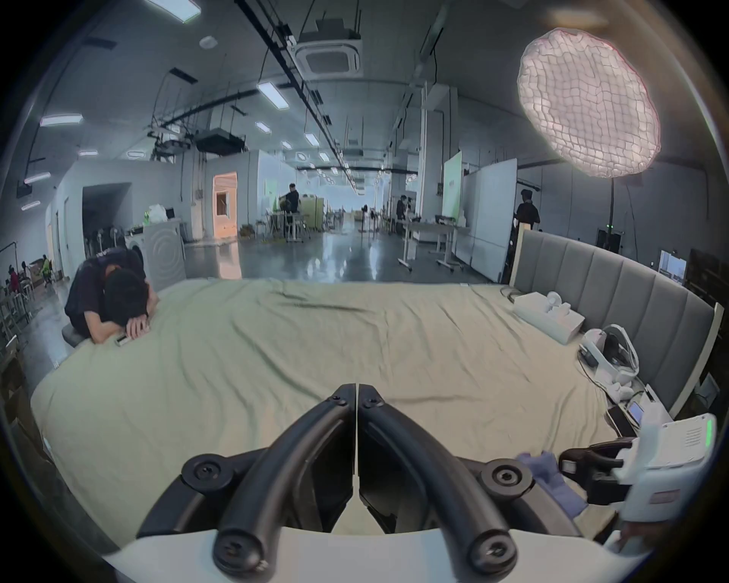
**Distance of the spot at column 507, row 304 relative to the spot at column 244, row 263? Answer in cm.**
378.8 cm

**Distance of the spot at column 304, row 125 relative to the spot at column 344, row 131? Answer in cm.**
144.8 cm

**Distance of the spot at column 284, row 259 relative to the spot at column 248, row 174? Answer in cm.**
445.2 cm

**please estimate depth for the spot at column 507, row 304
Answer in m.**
0.851 m

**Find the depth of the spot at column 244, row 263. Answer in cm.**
338.2 cm

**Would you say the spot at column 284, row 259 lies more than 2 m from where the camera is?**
yes

